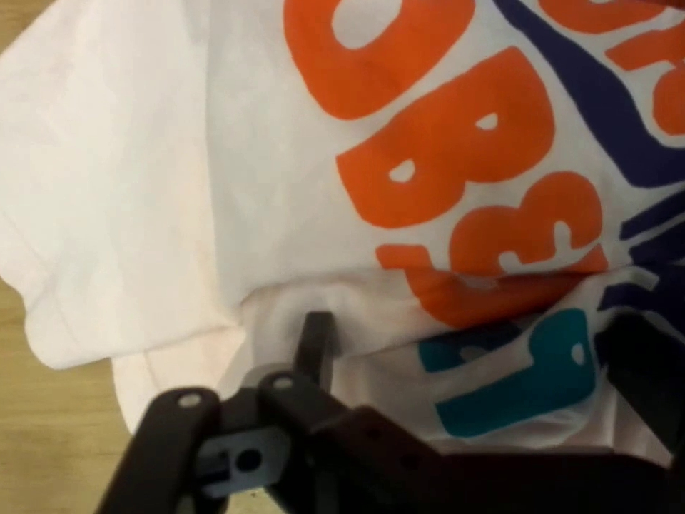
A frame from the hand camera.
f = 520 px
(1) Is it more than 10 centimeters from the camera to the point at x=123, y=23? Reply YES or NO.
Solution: YES
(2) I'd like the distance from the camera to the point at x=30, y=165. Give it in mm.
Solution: 232
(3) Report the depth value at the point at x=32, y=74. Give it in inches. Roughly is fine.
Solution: 9
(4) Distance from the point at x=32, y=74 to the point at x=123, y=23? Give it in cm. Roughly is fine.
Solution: 5
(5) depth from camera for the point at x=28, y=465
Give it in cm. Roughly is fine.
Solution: 27
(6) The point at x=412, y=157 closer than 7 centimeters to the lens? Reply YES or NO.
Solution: NO
